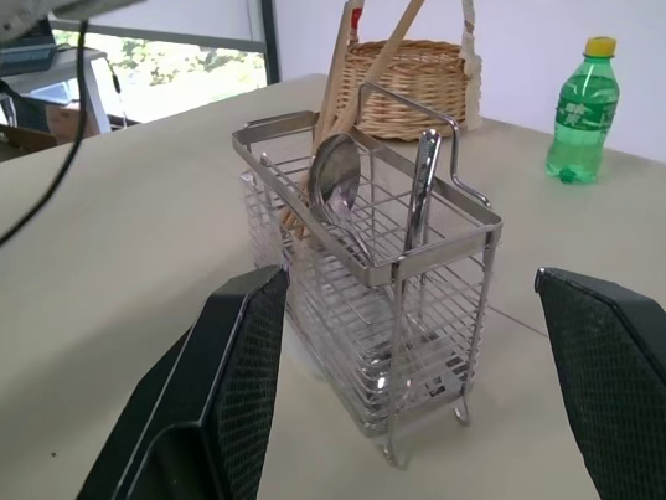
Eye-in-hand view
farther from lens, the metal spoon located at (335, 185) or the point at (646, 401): The metal spoon located at (335, 185).
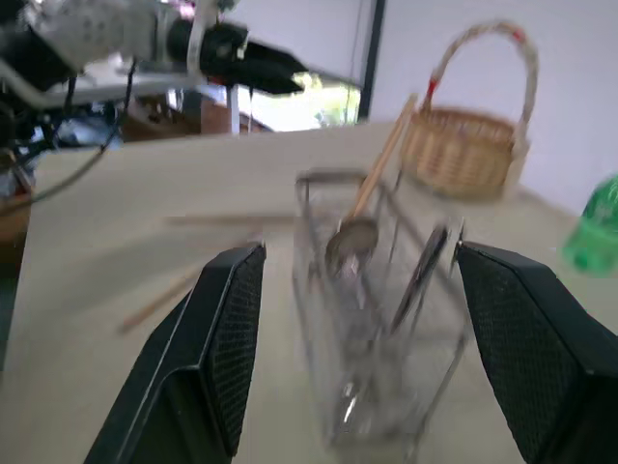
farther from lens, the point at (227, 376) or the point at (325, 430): The point at (325, 430).
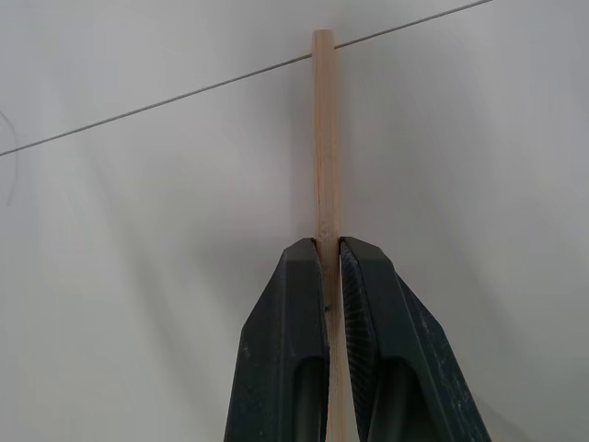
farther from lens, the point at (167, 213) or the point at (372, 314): The point at (167, 213).
